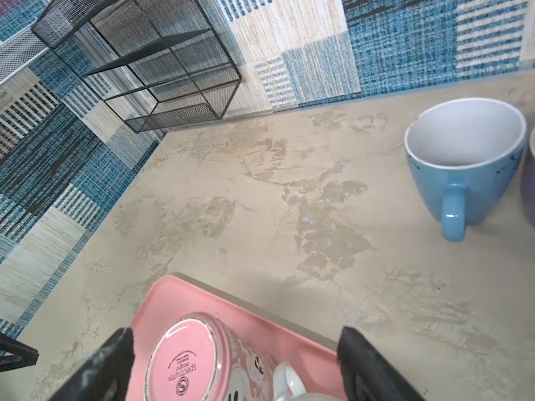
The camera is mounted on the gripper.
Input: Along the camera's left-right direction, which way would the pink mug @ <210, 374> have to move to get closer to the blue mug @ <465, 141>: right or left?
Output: right
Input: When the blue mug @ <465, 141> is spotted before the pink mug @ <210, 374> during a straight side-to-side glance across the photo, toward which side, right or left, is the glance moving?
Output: left
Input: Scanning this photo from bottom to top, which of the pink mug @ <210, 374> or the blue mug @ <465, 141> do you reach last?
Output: the blue mug
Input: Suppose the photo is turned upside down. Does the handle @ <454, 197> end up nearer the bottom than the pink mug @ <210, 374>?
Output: yes
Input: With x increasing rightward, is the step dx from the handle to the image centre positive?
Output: no
